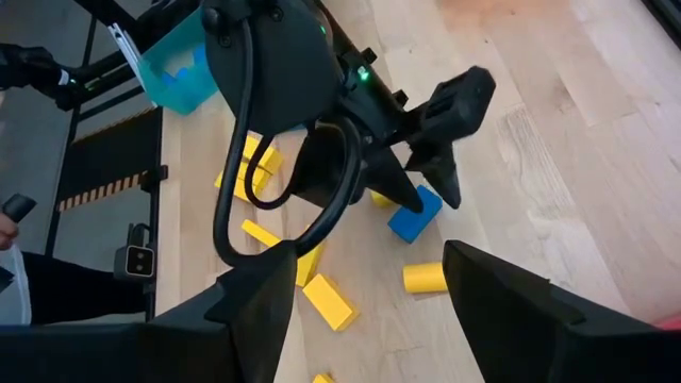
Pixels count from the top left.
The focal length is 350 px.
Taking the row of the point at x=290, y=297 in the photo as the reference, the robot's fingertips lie above it.
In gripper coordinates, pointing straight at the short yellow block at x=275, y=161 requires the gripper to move down.
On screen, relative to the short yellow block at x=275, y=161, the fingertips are lower.
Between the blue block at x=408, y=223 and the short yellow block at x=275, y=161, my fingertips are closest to the blue block.
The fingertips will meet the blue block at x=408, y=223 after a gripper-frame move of 62 mm right, 110 mm down and 250 mm forward.
